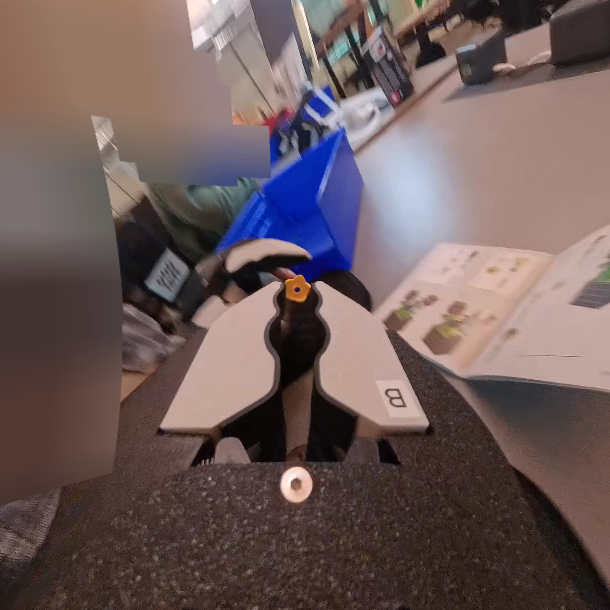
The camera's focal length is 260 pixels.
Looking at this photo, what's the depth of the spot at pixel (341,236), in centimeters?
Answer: Estimated at 33.5 centimeters.
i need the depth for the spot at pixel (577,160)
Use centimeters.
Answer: 24.5 centimeters, roughly.
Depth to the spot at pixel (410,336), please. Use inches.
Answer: Roughly 8.9 inches.
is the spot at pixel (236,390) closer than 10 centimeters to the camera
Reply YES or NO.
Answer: YES
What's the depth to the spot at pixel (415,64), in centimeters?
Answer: Roughly 259.7 centimeters from the viewpoint.
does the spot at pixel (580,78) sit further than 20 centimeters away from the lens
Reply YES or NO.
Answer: YES
